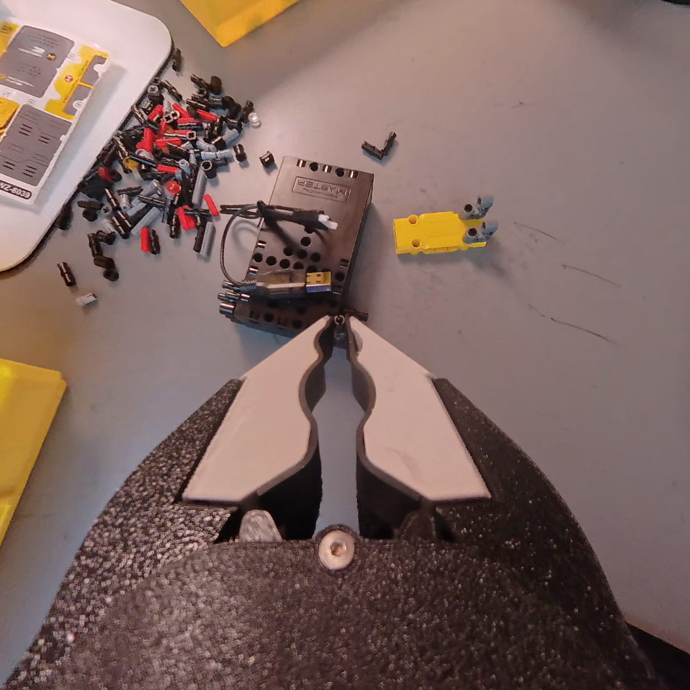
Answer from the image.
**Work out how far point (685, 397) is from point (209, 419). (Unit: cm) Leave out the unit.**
25.5

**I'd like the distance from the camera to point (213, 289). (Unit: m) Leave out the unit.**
0.202

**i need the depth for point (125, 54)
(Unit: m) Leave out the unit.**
0.239

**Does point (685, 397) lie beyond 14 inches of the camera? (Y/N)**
N

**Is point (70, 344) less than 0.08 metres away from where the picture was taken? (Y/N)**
N

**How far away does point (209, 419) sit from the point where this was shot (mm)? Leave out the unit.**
82

